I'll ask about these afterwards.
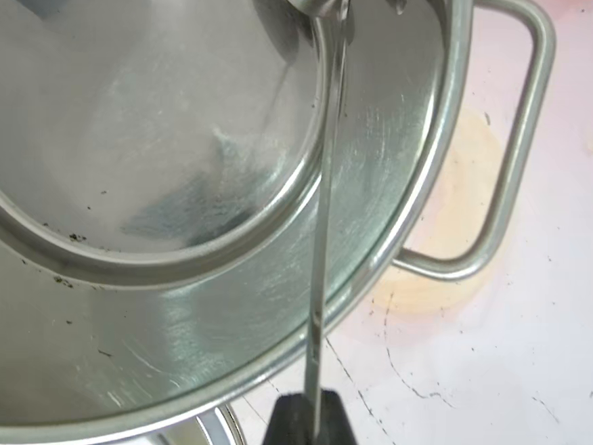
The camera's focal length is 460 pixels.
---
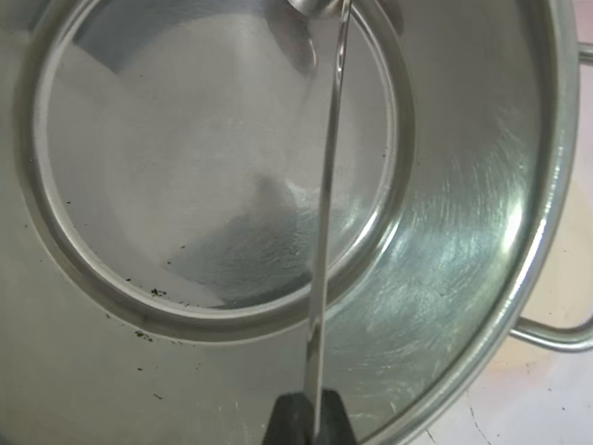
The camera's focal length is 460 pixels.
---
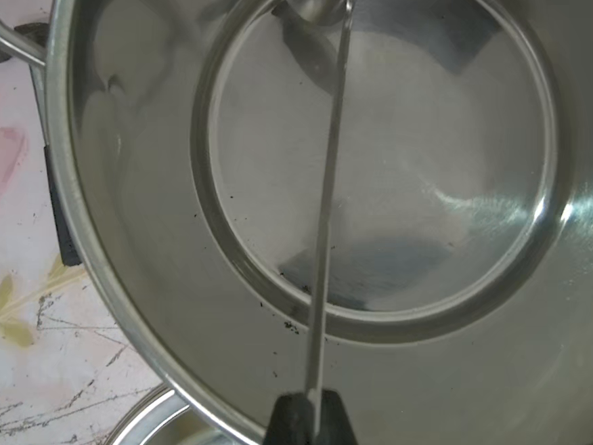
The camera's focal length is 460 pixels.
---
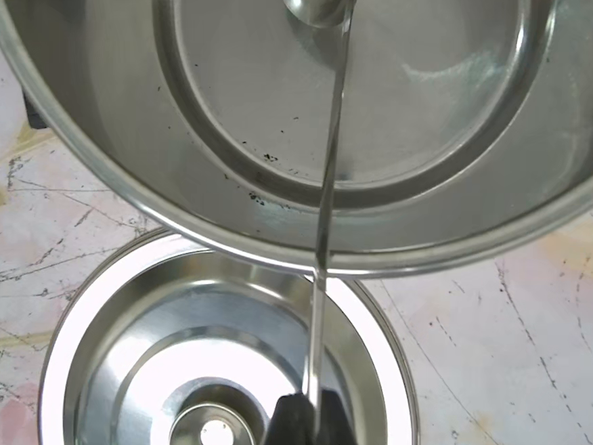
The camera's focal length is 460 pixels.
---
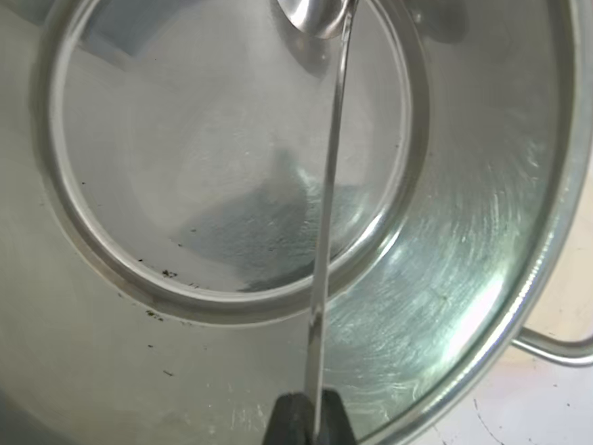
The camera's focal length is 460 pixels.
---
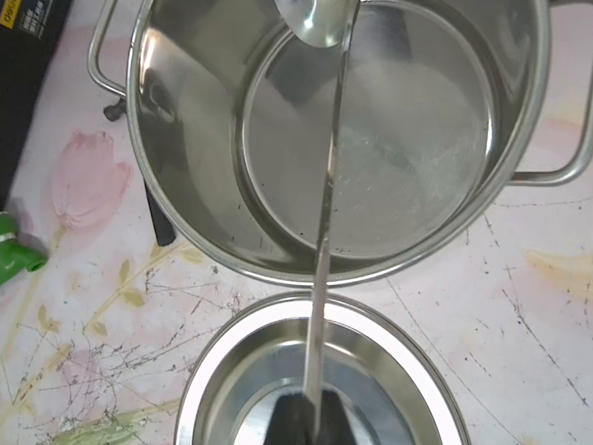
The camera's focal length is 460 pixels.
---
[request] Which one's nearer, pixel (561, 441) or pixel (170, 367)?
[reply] pixel (561, 441)
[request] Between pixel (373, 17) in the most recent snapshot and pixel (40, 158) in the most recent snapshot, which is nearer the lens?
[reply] pixel (373, 17) in the most recent snapshot
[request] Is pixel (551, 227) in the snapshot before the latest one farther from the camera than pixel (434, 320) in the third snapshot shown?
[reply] no
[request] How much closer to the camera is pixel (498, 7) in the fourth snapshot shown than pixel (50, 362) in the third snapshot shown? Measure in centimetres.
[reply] 5.9 centimeters
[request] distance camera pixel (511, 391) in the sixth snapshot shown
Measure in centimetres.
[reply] 37.5 centimeters
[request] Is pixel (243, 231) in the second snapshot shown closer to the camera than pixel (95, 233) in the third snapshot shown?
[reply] no
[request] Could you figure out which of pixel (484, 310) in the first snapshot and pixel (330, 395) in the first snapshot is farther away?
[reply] pixel (484, 310) in the first snapshot
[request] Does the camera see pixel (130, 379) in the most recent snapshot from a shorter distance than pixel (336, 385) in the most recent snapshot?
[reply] no
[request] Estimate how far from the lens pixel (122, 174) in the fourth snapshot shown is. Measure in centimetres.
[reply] 15.0 centimeters
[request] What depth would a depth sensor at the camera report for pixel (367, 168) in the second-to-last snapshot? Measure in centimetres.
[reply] 30.7 centimeters
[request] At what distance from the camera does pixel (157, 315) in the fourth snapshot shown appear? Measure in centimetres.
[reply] 32.6 centimeters
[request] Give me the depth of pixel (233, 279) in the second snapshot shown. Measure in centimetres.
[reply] 31.1 centimeters
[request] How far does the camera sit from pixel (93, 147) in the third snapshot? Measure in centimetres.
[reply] 17.0 centimeters
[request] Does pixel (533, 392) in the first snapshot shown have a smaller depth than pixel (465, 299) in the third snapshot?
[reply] no
